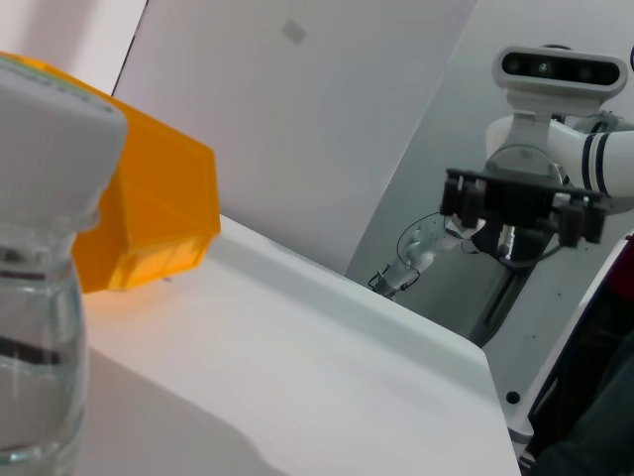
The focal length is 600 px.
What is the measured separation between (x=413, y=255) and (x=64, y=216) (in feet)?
6.237

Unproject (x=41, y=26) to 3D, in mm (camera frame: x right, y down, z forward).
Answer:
(-279, -222, 632)

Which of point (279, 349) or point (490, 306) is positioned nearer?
point (279, 349)

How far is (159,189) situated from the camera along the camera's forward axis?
0.515m

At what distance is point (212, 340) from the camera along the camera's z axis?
0.457 meters

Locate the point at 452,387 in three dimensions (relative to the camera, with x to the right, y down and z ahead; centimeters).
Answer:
(14.0, 14.4, 59.6)

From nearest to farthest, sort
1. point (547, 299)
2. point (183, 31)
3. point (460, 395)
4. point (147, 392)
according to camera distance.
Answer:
point (147, 392), point (460, 395), point (183, 31), point (547, 299)

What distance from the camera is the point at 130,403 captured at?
13.37 inches

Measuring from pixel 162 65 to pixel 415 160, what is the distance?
1.607 meters

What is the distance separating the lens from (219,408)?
1.230ft

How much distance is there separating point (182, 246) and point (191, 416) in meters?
0.143

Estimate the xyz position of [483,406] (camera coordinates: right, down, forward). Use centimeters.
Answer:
(16.8, 16.0, 58.9)

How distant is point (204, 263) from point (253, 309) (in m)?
0.089

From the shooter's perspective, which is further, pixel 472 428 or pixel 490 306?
pixel 490 306

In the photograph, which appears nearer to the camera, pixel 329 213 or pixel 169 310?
pixel 169 310

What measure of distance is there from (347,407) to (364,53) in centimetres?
50.7

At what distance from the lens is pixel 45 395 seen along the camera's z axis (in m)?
0.104

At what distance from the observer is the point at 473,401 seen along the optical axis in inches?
23.10

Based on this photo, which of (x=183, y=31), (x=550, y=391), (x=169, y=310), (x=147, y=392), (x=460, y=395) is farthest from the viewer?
(x=550, y=391)

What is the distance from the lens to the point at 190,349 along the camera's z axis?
0.428 metres

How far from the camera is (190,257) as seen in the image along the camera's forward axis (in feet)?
1.579

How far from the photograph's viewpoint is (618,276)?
213.4 centimetres

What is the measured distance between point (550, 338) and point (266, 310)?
1.631 meters
